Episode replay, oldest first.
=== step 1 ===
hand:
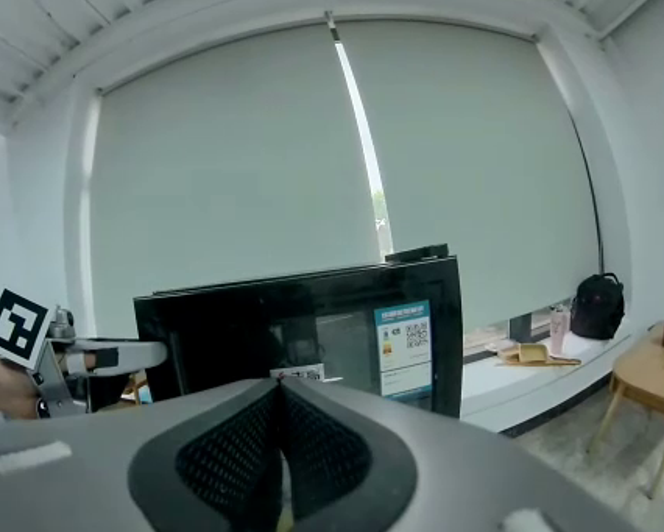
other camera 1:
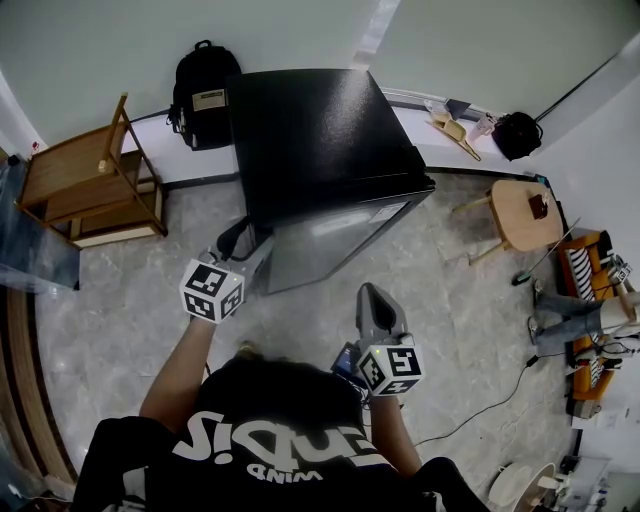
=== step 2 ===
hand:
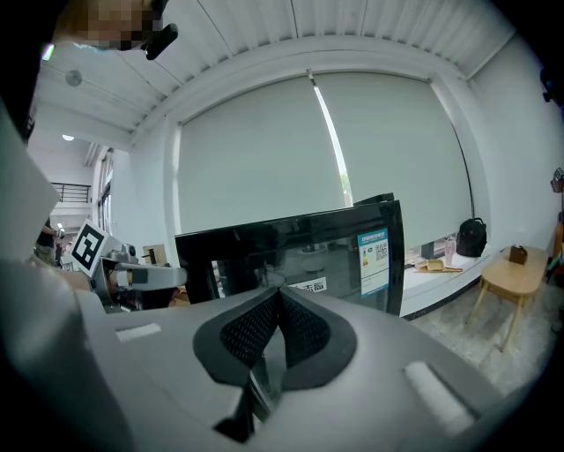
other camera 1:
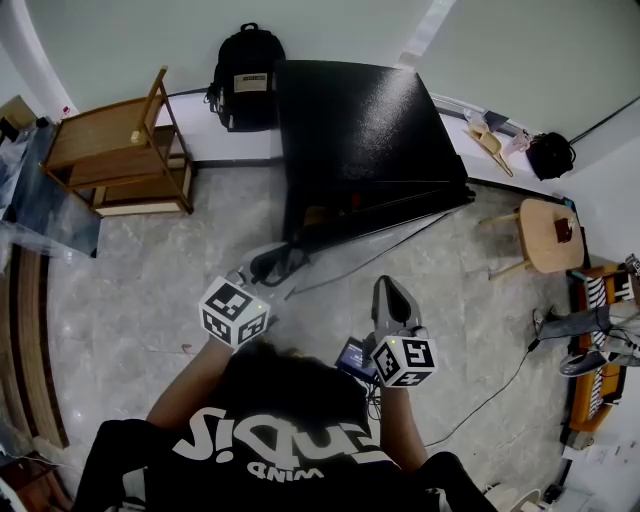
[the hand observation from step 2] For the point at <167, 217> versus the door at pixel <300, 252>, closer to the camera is the door at pixel <300, 252>.
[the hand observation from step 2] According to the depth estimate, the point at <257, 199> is 115.9 centimetres from the camera.
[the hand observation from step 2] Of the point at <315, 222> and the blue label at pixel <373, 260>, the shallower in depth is the point at <315, 222>.
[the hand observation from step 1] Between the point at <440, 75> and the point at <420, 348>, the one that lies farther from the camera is the point at <440, 75>.
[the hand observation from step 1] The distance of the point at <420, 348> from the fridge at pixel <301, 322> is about 14.6 centimetres.
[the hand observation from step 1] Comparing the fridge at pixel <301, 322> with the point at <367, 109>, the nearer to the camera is the fridge at pixel <301, 322>.
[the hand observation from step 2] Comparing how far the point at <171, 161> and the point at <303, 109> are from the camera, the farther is the point at <171, 161>.
